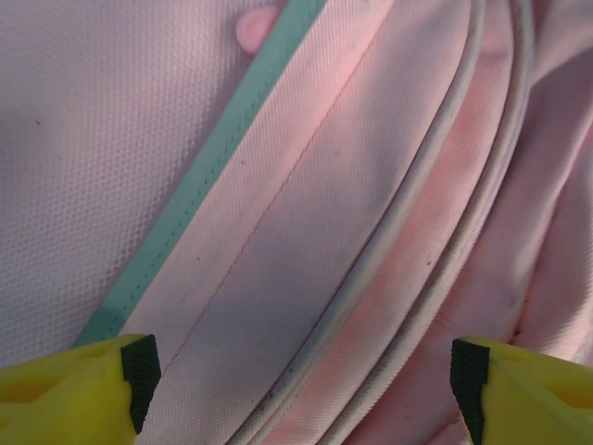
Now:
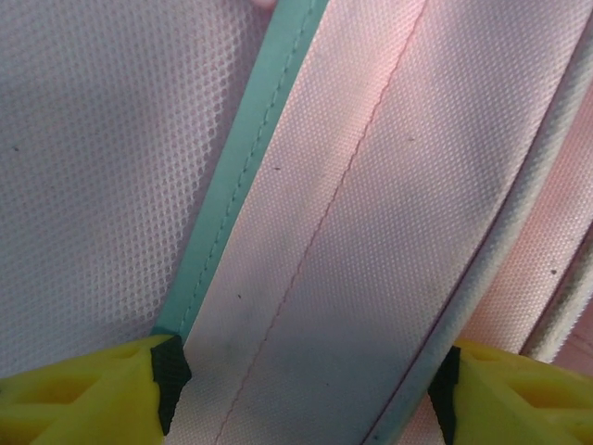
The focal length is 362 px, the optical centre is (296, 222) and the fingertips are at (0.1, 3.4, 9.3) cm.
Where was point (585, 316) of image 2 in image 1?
[449, 298]
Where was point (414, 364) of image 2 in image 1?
[325, 313]
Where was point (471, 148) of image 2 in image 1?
[375, 164]
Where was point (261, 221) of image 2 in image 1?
[225, 200]
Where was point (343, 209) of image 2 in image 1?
[286, 198]
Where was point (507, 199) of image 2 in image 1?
[394, 199]
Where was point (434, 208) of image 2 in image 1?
[348, 201]
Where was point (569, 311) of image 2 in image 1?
[437, 291]
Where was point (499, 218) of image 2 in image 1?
[389, 210]
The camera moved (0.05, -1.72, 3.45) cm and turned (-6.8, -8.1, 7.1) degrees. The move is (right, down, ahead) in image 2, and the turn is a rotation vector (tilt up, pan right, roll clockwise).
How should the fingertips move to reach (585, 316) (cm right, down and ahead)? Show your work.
In image 1: (449, 298)
Lens distortion: small
With the camera's turn undone = (449, 298) rotated by (6.8, 8.1, -7.1) degrees = (517, 234)
Shift in y = 234 - 316 = -82 px
Pixels from centre = 234 - 222 = 12 px
Depth = (focal length * move down - pixels from centre * move ahead) / shift = (362 * (-1.72) - 12 * 3.45) / (-82) = (-622.64 - 41.4) / (-82) = -664.04 / (-82) = 8.1 cm
Right of the camera = (x - centre x) * depth / focal length = (585 - 296) * 8.1 / 362 = 6.5 cm
Down from the camera = (y - centre y) * depth / focal length = (316 - 222) * 8.1 / 362 = 2.1 cm
From the fingertips = (right, down, depth) - fingertips = (6.5, 2.1, 8.1) - (0.1, 3.4, 9.3) = (6.4, -1.3, -1.2) cm
Would the fingertips close on that exact spot? no
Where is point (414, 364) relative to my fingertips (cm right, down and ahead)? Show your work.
In image 1: (325, 313)
Lens distortion: small
With the camera's turn undone = (325, 313) rotated by (6.8, 8.1, -7.1) degrees = (385, 263)
Shift in y = 263 - 364 = -101 px
Pixels from centre = 263 - 222 = 41 px
Depth = (focal length * move down - pixels from centre * move ahead) / shift = (362 * (-1.72) - 41 * 3.45) / (-101) = (-622.64 - 141.45) / (-101) = -764.09 / (-101) = 7.6 cm
Right of the camera = (x - centre x) * depth / focal length = (414 - 296) * 7.6 / 362 = 2.5 cm
Down from the camera = (y - centre y) * depth / focal length = (364 - 222) * 7.6 / 362 = 3.0 cm
From the fingertips = (right, down, depth) - fingertips = (2.5, 3.0, 7.6) - (0.1, 3.4, 9.3) = (2.4, -0.4, -1.7) cm
Would the fingertips close on that exact spot? maybe
